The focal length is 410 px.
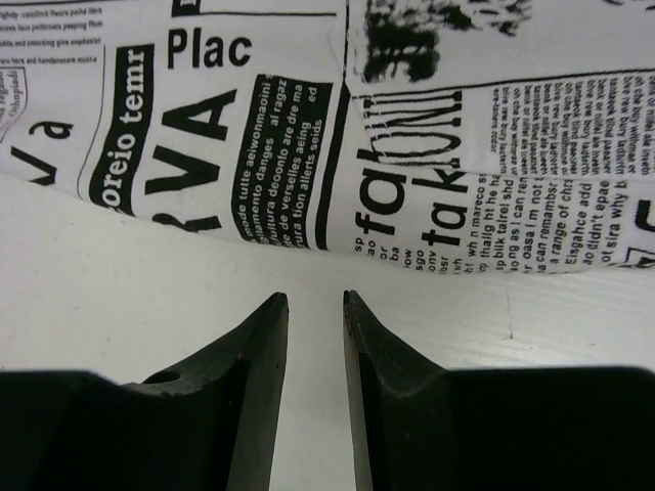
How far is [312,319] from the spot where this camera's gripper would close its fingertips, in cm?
9.4

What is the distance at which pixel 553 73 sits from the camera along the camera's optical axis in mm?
153

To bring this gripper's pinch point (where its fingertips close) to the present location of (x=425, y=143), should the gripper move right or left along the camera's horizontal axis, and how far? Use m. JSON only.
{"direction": "right", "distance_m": 0.046}

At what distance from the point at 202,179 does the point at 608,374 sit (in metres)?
0.20

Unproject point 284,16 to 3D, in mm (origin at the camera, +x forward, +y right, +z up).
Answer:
(201, -23, 116)

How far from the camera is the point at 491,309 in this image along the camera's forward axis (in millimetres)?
208

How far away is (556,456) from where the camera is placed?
0.03m

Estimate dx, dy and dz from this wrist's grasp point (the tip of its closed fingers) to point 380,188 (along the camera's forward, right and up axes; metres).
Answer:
(0.026, 0.027, 0.045)

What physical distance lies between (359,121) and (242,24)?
0.09 metres

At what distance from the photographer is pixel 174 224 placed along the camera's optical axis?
0.716 ft

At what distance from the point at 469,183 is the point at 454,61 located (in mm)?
53

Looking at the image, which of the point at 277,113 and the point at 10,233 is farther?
the point at 10,233

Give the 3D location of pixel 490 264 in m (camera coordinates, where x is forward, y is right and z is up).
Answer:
(0.165, 0.066, -0.007)

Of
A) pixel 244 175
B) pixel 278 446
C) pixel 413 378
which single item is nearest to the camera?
pixel 413 378

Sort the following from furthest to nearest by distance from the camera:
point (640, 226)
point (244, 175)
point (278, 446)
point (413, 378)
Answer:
point (278, 446)
point (244, 175)
point (640, 226)
point (413, 378)

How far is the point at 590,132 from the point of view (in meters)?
0.15

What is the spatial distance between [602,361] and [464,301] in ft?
0.23

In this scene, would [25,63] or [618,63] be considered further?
[25,63]

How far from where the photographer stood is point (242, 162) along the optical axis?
195mm

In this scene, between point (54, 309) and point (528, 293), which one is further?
point (54, 309)

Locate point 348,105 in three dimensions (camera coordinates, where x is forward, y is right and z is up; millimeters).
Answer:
(186, 9, 66)

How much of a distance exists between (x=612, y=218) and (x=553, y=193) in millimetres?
21

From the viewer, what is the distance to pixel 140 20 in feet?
0.76

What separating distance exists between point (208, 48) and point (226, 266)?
12.3 centimetres

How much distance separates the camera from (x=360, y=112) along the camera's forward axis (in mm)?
183

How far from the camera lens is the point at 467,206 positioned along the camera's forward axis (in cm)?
16.6

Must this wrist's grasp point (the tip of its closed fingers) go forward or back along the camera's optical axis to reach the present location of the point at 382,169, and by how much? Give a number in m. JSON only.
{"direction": "forward", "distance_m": 0.027}
